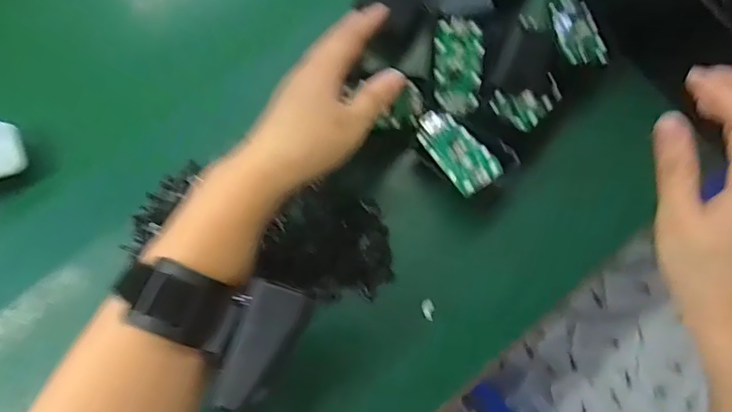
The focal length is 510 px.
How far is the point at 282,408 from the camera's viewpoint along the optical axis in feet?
1.16

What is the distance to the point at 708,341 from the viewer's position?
26.5cm

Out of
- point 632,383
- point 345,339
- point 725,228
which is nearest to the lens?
point 725,228

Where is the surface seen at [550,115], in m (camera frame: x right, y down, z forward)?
(0.138, -0.067, 0.379)

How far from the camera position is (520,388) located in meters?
0.58

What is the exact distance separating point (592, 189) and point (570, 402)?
0.32m

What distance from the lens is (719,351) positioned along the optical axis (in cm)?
26.4

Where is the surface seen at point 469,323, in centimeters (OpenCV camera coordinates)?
(7.4, 8.3, 35.5)

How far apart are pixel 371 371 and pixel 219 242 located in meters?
0.15

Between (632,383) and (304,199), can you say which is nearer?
(304,199)

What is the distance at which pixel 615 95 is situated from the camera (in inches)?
14.53

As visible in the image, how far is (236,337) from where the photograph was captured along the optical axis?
0.27m

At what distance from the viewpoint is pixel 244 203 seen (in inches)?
10.69

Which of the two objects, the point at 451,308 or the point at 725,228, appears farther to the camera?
the point at 451,308

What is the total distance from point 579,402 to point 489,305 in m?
0.31

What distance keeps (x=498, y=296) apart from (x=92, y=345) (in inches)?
9.90

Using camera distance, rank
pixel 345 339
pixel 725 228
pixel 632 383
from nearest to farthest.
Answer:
pixel 725 228
pixel 345 339
pixel 632 383

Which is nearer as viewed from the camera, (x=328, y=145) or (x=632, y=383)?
(x=328, y=145)

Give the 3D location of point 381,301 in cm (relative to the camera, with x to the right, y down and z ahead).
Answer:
(1.1, 6.9, 36.2)

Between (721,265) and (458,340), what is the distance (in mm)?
167

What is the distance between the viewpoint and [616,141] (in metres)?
0.37

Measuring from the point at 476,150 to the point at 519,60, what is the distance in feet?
0.23

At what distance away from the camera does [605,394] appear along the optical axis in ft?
1.86
